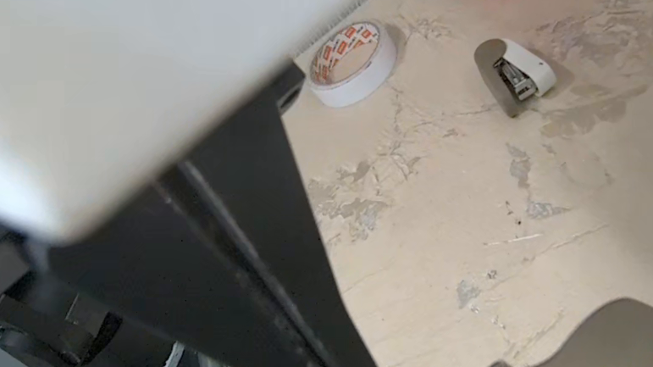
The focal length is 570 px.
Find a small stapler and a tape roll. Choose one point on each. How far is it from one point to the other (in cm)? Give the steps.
Small stapler: at (517, 72), depth ~ 43.0 cm
Tape roll: at (352, 64), depth ~ 54.5 cm
Offset in the image plane ~ 13.1 cm
Depth offset = 54.5 - 43.0 = 11.5 cm
Distance = sqrt(offset in the image plane**2 + depth offset**2) = sqrt(13.1**2 + 11.5**2) = 17.4 cm
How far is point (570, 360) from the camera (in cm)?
31.0
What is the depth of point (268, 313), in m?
0.106
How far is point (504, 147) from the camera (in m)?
0.422
